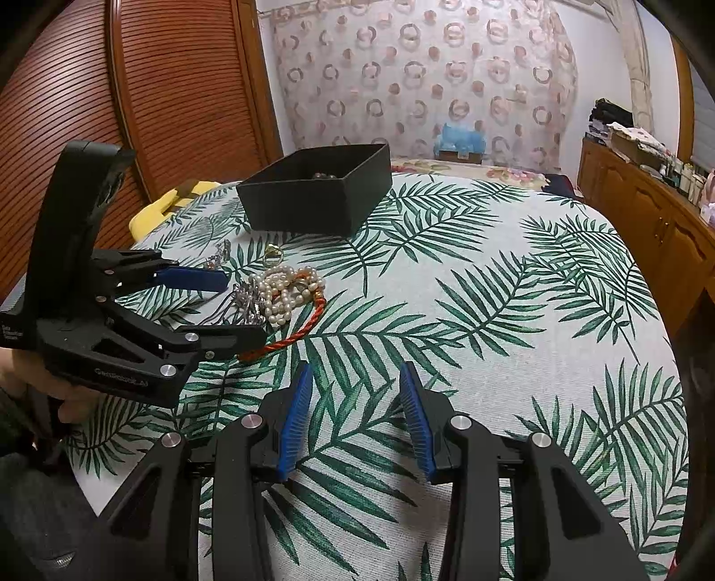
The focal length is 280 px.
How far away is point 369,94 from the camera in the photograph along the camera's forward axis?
5.389 feet

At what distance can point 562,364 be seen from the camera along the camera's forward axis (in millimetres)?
123

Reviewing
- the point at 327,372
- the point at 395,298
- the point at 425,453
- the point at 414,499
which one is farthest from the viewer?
the point at 395,298

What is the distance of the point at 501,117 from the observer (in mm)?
1432

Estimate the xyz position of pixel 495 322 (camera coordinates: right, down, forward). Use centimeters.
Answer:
(8.6, 1.3, 15.3)

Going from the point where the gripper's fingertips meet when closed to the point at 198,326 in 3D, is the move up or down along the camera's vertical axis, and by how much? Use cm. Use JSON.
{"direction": "up", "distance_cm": 2.3}

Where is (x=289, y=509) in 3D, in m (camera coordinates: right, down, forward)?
(-0.030, 0.093, 0.095)

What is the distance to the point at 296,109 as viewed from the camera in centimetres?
186.0

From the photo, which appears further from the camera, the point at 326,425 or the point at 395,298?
the point at 395,298

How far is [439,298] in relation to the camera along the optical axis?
175 millimetres

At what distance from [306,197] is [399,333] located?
0.147 metres

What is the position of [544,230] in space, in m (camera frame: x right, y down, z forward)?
(0.186, -0.070, 0.219)

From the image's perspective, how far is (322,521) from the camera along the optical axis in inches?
3.54

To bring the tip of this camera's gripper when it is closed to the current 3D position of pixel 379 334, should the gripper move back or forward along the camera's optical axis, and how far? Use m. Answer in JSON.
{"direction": "forward", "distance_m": 0.032}

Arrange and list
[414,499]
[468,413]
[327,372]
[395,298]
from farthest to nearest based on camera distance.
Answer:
[395,298] > [327,372] > [468,413] > [414,499]

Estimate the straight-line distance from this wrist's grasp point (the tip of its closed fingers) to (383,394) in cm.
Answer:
1.7

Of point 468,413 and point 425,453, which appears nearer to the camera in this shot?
point 425,453

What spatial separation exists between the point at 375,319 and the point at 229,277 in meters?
0.141

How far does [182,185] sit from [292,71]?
1.792 m

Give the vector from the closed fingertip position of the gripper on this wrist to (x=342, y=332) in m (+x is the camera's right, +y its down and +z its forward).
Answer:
(-0.009, -0.018, 0.037)

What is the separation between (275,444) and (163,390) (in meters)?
0.060

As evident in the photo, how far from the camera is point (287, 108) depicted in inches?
73.43

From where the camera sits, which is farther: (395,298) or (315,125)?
(315,125)

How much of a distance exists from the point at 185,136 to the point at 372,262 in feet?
3.581

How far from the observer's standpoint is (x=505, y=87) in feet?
4.125

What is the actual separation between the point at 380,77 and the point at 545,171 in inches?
55.40

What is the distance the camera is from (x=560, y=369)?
121 mm
